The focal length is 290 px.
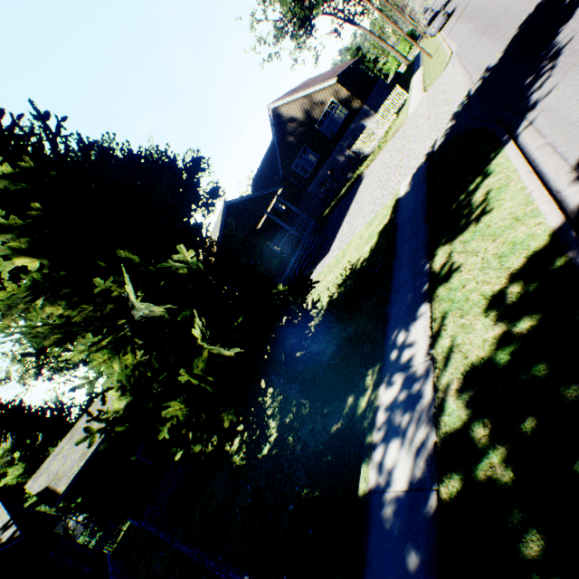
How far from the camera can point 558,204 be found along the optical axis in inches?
160

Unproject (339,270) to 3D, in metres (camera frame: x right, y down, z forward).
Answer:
(2.09, -0.81, 12.04)

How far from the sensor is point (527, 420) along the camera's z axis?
279 centimetres

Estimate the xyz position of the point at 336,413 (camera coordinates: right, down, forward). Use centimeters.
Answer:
(97, 260, 605)

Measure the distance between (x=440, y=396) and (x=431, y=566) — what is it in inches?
68.8

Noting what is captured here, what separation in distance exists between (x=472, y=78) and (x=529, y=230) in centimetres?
1039

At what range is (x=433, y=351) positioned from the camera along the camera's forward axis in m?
4.43

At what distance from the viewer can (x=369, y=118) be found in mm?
26969

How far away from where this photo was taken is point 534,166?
5.01 metres

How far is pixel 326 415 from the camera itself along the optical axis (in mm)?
6305

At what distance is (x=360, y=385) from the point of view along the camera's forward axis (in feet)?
19.2

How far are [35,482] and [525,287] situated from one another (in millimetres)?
21521

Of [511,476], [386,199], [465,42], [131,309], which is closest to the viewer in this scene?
[511,476]

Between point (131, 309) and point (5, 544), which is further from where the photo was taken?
point (5, 544)

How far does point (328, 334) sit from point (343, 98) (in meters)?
26.1

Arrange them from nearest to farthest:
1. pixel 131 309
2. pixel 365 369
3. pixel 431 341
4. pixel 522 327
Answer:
pixel 522 327
pixel 431 341
pixel 131 309
pixel 365 369

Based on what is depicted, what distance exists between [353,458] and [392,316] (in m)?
2.81

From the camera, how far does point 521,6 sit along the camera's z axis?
10688 mm

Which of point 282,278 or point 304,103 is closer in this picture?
point 282,278

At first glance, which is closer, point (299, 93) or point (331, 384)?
point (331, 384)

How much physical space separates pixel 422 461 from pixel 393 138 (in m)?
19.7

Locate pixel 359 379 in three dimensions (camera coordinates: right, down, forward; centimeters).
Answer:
(146, 187, 601)

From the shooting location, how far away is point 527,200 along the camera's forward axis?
4500 millimetres
